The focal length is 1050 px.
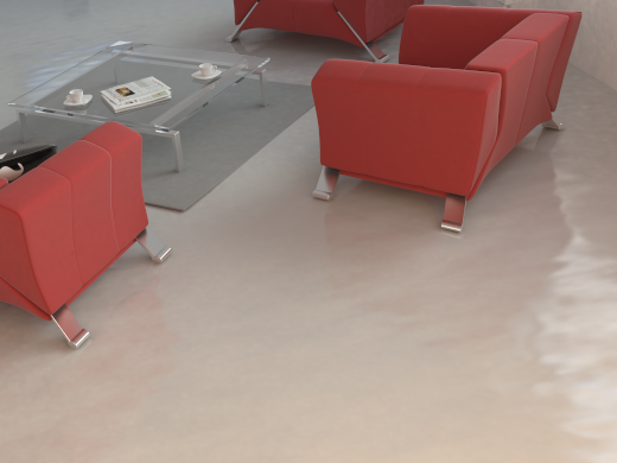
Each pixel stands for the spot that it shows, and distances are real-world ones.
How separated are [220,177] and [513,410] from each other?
2.31m

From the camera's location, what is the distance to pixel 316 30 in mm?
7020

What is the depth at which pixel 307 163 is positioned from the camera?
5.73 metres

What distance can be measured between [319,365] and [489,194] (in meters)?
1.57

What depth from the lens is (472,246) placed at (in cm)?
487

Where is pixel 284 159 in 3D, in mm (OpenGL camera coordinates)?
(-135, 395, -5786)

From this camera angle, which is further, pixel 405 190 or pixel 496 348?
pixel 405 190

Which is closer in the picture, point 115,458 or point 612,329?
point 115,458

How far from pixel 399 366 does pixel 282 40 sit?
386cm

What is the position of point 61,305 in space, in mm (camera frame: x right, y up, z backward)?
(-1040, -314, -4375)

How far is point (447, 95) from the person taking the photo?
4734 mm

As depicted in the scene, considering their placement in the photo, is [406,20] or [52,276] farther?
[406,20]

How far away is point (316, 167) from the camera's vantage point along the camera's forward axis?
5.67 m

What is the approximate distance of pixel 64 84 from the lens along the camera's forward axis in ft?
20.4

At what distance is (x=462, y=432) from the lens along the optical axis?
12.5 ft

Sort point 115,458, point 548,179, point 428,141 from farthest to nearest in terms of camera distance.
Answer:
point 548,179 > point 428,141 > point 115,458

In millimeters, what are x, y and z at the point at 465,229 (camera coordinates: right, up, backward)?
(726, 12, -5007)

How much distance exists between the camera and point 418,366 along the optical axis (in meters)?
4.14

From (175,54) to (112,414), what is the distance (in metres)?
3.15

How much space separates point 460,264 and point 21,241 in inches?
75.7

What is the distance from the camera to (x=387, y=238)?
4.99 metres

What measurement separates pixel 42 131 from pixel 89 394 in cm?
270

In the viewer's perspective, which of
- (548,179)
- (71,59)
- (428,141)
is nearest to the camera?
(428,141)
